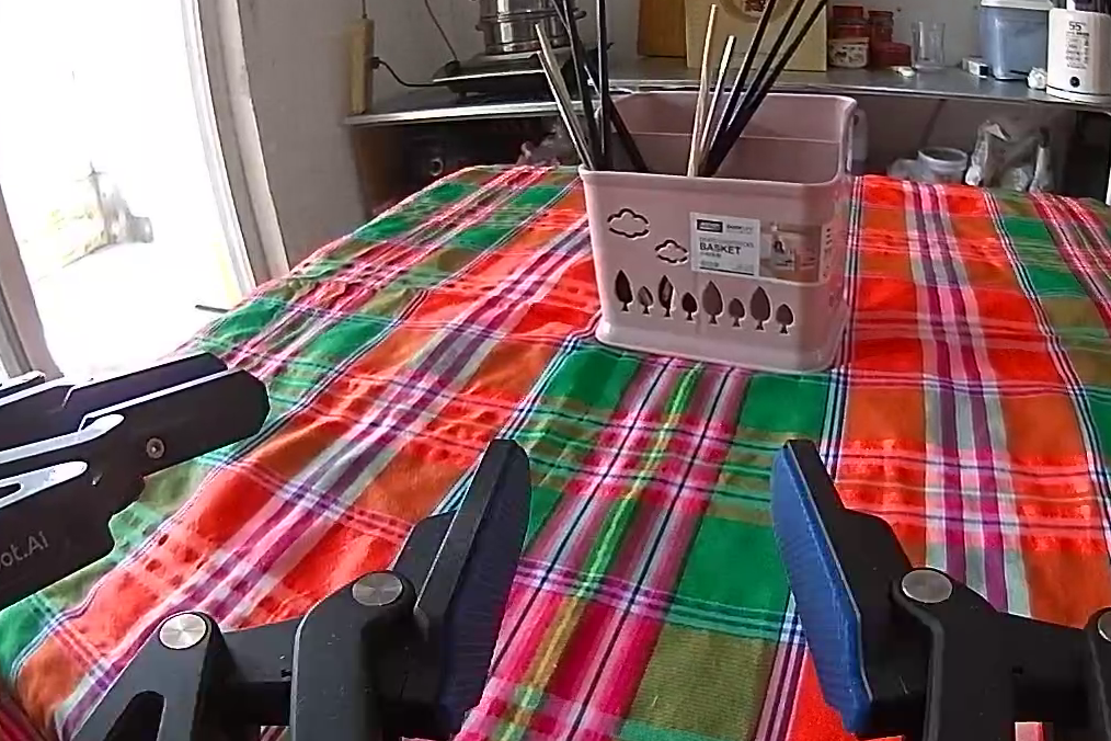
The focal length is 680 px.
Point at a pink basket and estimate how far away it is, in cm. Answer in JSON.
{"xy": [725, 269], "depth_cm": 36.6}
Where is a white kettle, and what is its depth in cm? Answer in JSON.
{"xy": [1085, 66], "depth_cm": 103.2}
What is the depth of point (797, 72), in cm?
137.7
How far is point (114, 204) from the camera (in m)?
2.90
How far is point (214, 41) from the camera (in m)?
1.19
